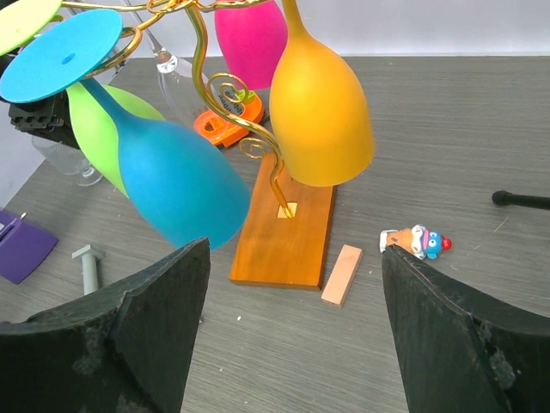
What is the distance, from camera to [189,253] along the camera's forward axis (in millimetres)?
128

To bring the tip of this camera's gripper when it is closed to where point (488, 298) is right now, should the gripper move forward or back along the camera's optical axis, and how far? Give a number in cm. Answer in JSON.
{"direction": "back", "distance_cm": 6.2}

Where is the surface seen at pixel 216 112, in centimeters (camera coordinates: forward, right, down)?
(38.1, -5.8, -9.5)

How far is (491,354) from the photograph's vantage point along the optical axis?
6.1 centimetres

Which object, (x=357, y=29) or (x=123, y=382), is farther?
(x=357, y=29)

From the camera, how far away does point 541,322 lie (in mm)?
68

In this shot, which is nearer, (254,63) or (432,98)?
(254,63)

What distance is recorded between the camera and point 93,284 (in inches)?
21.86

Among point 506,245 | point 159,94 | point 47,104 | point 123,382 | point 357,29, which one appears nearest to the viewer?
point 123,382

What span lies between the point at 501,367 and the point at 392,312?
73 millimetres

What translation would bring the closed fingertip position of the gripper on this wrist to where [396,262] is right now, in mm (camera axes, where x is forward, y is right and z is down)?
(-25, 34, 2)

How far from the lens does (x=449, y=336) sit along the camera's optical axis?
0.079 meters

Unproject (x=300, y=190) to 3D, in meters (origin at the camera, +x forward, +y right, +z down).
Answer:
(0.528, 0.037, -0.022)

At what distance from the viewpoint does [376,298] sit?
0.427 m

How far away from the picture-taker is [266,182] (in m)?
0.555

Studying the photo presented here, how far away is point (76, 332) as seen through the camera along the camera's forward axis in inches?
2.57

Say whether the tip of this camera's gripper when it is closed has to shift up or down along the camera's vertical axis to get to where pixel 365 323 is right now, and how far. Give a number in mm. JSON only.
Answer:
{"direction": "down", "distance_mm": 116}

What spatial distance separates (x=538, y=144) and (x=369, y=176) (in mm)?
224

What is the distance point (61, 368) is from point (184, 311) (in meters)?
0.059

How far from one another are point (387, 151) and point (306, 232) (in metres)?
0.179

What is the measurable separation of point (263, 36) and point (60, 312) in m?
0.368

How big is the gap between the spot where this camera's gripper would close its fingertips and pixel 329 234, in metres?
0.350

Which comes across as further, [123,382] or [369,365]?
[369,365]

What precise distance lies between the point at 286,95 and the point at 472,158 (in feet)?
1.121

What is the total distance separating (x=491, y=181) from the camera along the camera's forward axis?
0.460 m

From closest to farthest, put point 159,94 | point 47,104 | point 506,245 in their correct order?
point 506,245 < point 47,104 < point 159,94

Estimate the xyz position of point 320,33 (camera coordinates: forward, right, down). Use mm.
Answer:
(707, 89, -332)
